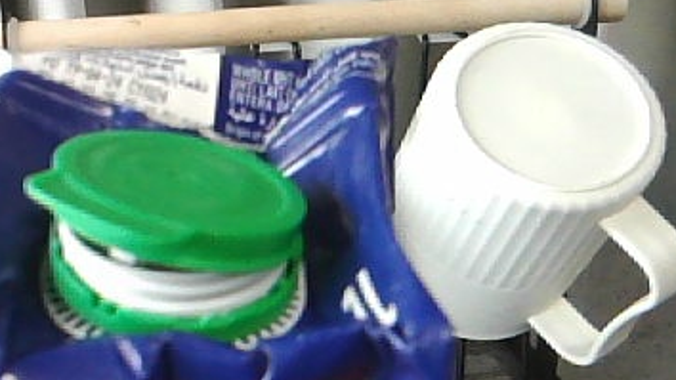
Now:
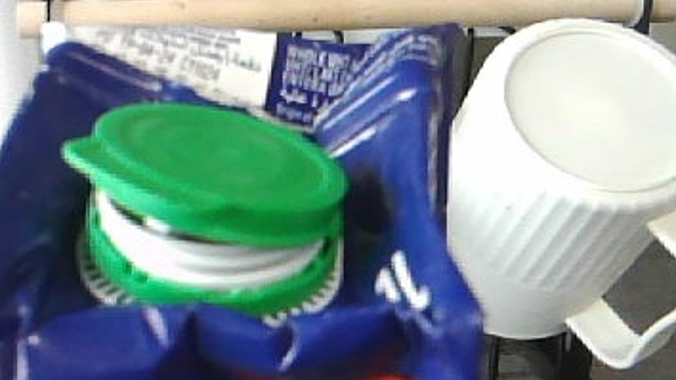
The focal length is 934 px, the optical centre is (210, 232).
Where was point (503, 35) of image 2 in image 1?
[454, 40]
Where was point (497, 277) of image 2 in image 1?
[459, 281]
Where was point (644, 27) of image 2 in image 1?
[592, 28]
